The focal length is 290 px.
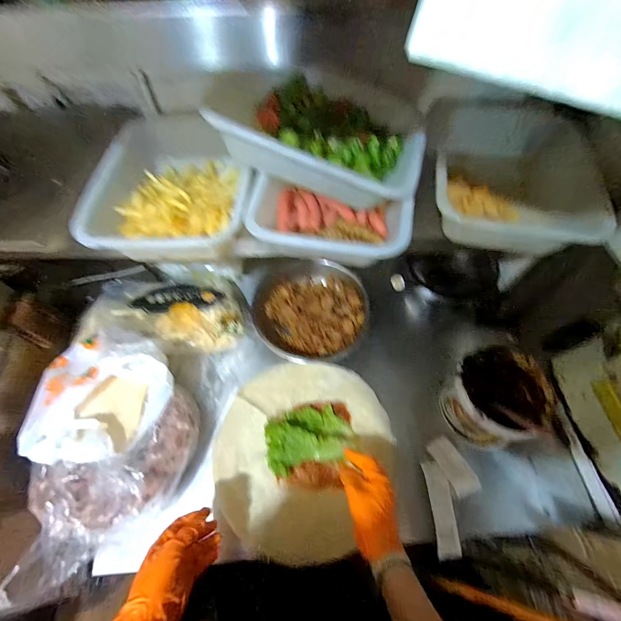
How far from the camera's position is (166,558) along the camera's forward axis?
1.286 feet

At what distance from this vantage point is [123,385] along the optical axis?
0.597m

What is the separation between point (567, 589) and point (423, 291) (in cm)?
63.0

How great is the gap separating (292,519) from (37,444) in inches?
19.10

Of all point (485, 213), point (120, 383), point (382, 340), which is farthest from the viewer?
point (382, 340)

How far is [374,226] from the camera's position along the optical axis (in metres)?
0.503

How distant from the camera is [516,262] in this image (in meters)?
0.723

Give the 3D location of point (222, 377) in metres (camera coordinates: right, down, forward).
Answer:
(-0.216, 0.163, 0.721)

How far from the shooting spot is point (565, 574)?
2.190 ft

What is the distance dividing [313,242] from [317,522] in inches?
20.75

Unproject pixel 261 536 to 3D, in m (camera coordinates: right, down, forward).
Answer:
(-0.093, 0.428, 0.556)

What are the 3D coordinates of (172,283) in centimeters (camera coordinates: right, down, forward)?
(-38.3, -7.4, 81.7)

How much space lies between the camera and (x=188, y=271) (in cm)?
84.6

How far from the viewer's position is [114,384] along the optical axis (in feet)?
1.952

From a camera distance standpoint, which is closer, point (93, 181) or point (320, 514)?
point (93, 181)

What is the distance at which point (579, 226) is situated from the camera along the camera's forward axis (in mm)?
470

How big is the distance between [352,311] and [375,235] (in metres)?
0.326

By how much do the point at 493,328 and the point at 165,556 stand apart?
85.6cm

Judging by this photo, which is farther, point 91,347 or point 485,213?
point 91,347

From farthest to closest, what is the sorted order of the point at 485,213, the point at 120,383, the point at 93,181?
the point at 120,383, the point at 485,213, the point at 93,181

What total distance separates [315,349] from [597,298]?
22.06 inches

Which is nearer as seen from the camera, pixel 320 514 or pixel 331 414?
pixel 320 514

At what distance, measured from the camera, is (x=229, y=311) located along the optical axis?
72.5 cm
